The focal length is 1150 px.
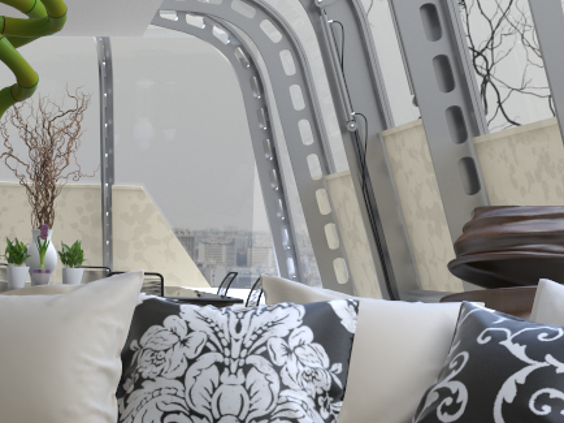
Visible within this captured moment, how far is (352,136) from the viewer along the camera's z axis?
320 inches

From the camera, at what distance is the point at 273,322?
8.64 feet

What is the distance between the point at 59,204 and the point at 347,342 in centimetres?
902

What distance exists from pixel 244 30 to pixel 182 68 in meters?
1.69

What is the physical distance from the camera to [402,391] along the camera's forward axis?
272cm

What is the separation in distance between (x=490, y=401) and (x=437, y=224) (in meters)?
5.05

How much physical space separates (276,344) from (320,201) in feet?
24.2

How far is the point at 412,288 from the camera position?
318 inches

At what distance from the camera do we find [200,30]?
10464 millimetres

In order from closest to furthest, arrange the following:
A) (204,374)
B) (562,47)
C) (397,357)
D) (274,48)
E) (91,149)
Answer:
1. (204,374)
2. (397,357)
3. (562,47)
4. (274,48)
5. (91,149)

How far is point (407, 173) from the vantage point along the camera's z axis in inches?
306

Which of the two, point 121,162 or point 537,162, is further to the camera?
point 121,162

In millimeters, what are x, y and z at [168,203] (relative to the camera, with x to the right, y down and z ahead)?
(-1135, -78, 11460)

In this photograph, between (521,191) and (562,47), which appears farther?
(521,191)

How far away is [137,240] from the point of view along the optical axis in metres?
11.5

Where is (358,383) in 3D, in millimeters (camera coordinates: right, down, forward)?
(175, 400, 2709)

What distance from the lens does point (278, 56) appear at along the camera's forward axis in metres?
9.60

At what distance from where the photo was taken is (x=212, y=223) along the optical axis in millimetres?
11501

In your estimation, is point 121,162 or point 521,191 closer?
point 521,191

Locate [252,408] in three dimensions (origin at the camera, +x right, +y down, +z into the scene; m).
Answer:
(-0.06, 0.42, 2.47)

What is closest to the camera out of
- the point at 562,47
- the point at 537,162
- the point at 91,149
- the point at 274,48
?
the point at 562,47

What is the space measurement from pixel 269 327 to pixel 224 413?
0.25 meters

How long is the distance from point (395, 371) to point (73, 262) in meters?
5.88
